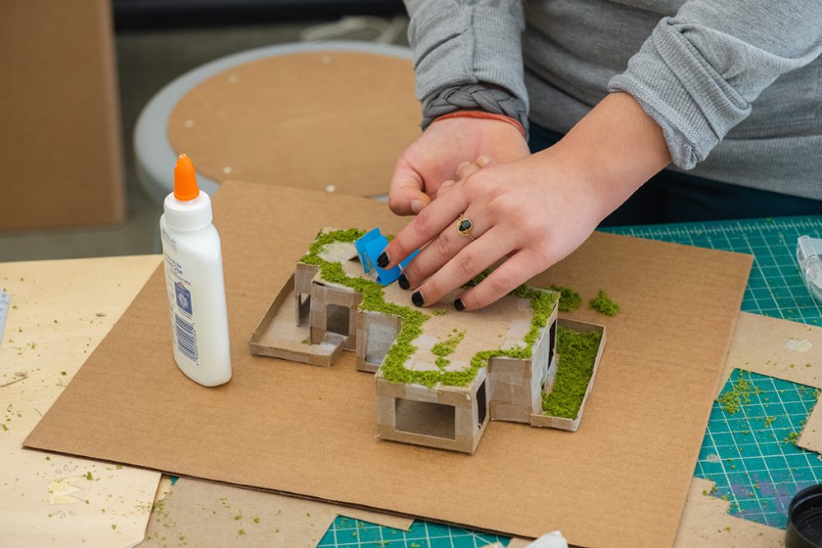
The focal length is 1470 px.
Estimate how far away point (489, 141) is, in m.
1.112
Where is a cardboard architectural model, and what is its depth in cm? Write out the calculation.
Position in the image: (431, 350)
Opposite edges: (271, 306), (587, 394)
Span in the image = √((587 - 271)² + (394 - 306)²) = 328 px
Actual span ≈ 21.5 cm
Depth = focal length · actual span / span in the image = 1470 · 21.5 / 328 = 96.4 cm
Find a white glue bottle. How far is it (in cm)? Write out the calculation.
Position in the image: (194, 281)
Opposite edges: (181, 154), (207, 384)
Span in the image = √((207 - 181)² + (384 - 154)²) = 231 px
Actual span ≈ 14.7 cm
Depth = focal length · actual span / span in the image = 1470 · 14.7 / 231 = 93.5 cm
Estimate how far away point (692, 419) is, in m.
0.963
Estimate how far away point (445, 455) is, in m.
0.938
